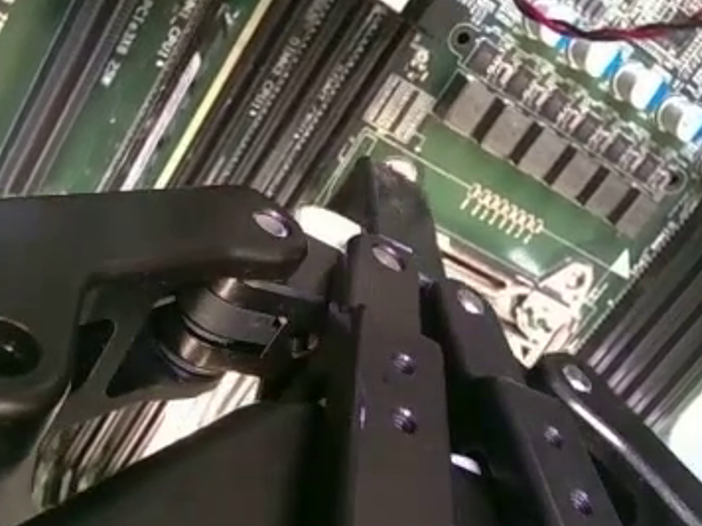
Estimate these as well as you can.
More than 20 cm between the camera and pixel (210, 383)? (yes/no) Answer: No
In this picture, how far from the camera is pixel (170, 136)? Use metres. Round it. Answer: 0.15 m
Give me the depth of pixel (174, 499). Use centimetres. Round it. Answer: 7 cm
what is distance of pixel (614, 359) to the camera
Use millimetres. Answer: 205 mm
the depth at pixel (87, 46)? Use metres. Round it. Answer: 0.14 m
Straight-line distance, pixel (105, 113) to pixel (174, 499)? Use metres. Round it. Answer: 0.10 m
